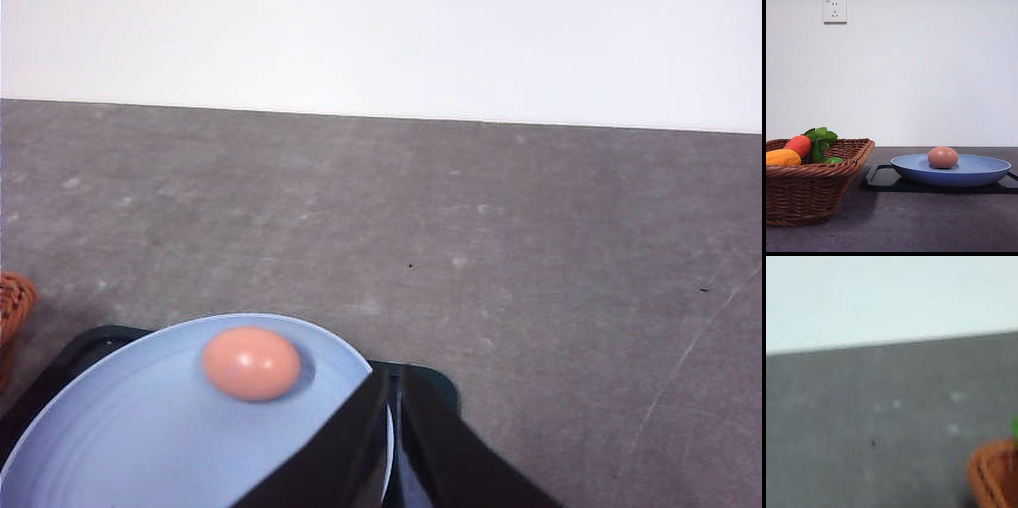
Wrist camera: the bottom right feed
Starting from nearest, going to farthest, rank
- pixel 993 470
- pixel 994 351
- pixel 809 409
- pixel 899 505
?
1. pixel 993 470
2. pixel 899 505
3. pixel 809 409
4. pixel 994 351

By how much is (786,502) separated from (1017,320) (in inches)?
18.62

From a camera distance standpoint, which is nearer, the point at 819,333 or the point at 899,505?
the point at 899,505

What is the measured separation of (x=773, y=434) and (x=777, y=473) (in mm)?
77

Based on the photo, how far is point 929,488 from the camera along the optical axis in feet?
1.41

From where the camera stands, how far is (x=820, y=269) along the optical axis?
2.361 ft

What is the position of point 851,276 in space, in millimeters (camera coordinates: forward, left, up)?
(727, 52, 134)

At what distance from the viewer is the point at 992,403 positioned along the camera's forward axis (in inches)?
22.36

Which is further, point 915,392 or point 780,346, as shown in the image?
point 780,346

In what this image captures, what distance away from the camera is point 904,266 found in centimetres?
72.8

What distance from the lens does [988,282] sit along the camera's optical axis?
749mm

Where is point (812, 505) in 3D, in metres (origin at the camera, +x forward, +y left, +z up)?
(0.418, 0.062, -0.096)

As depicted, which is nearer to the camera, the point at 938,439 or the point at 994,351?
the point at 938,439

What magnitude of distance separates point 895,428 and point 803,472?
0.11 m

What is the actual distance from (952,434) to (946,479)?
0.08 meters

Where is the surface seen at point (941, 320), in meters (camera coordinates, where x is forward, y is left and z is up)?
(0.763, -0.069, 0.084)

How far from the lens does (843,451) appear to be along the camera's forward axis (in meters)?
0.49

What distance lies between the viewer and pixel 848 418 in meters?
0.56

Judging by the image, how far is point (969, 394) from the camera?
59.2 centimetres

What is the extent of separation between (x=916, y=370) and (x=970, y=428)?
169 millimetres

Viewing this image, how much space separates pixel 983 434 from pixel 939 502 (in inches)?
4.58

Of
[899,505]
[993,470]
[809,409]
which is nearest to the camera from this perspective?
[993,470]

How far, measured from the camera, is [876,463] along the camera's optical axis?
0.47 meters
